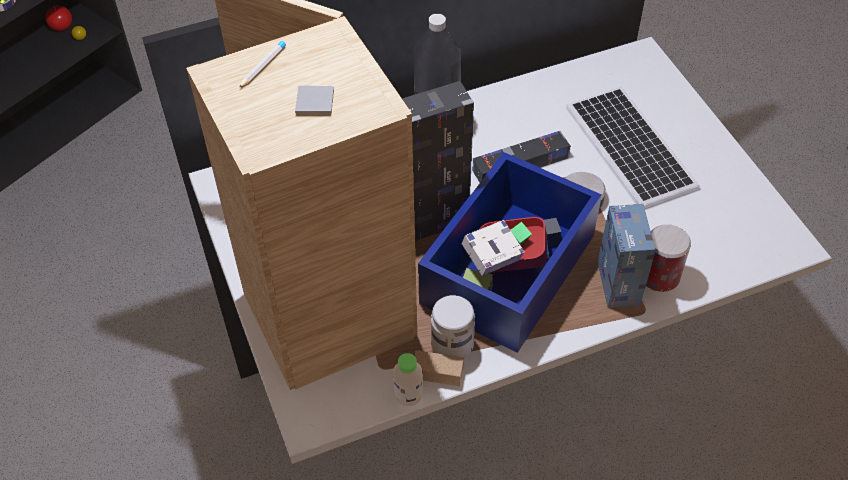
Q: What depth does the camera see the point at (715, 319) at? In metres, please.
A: Its depth is about 2.91 metres.
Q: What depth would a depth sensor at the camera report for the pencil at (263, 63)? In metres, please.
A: 1.45 metres.
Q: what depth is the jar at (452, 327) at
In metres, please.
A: I'd estimate 1.71 metres.
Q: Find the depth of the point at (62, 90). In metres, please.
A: Roughly 3.48 metres.
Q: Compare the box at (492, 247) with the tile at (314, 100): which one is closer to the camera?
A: The tile is nearer.
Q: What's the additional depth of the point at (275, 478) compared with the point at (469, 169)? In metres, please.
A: The point at (275, 478) is 0.77 metres farther back.
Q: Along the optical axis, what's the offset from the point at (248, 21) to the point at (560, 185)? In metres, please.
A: About 0.27 metres further away.
